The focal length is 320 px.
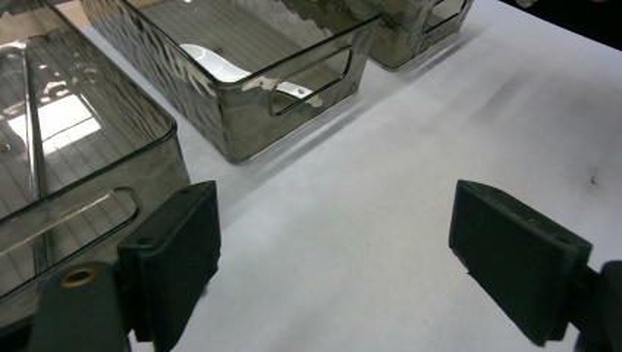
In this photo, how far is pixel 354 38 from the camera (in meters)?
0.240

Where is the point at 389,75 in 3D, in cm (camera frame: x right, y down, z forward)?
(8.2, -10.5, 33.0)

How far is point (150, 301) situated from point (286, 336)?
0.131 m

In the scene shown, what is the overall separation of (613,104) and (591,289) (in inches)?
15.84

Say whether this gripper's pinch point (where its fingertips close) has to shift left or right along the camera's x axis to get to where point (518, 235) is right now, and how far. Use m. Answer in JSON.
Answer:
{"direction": "right", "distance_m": 0.038}

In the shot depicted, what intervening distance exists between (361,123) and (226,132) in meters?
0.125

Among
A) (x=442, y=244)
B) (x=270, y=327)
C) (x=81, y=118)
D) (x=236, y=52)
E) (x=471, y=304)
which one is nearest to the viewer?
(x=270, y=327)

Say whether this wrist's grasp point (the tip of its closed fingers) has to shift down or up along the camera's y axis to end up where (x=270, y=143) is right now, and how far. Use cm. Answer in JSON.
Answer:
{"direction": "up", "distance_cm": 3.4}

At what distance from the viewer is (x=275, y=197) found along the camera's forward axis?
23.0 centimetres

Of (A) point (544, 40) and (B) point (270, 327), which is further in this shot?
(A) point (544, 40)

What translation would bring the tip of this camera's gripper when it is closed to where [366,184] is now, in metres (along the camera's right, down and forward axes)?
(0.033, -0.002, 0.132)

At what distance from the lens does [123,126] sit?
0.822 feet

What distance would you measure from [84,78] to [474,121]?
35.8 centimetres

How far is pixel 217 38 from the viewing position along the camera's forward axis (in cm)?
33.3

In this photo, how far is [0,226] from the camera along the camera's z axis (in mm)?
122

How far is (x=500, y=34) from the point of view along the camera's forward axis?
0.408 m

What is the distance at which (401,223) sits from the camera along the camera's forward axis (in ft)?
0.748

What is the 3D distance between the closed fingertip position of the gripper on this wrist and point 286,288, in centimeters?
10.3

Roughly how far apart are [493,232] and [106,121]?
27.8 centimetres

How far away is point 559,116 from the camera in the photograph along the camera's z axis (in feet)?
1.052

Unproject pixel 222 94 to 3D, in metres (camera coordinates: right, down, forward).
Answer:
(-0.052, -0.048, 0.186)

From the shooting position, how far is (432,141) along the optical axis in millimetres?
280

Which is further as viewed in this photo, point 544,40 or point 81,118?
point 544,40

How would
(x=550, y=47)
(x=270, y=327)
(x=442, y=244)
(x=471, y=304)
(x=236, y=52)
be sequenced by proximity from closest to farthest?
(x=270, y=327) < (x=471, y=304) < (x=442, y=244) < (x=236, y=52) < (x=550, y=47)

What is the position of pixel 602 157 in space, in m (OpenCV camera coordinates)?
(0.269, -0.017, 0.291)

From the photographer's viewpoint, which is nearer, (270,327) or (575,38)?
(270,327)

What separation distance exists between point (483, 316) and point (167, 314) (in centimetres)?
19.6
